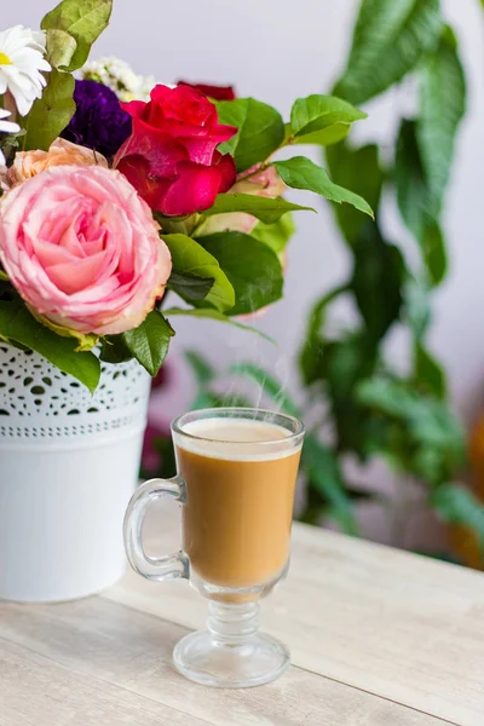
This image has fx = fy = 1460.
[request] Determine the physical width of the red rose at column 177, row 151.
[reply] ~0.066 metres
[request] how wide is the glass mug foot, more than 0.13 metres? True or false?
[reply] false
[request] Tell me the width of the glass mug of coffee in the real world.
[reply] ~0.091 metres
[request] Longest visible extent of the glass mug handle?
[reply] ~0.057 metres
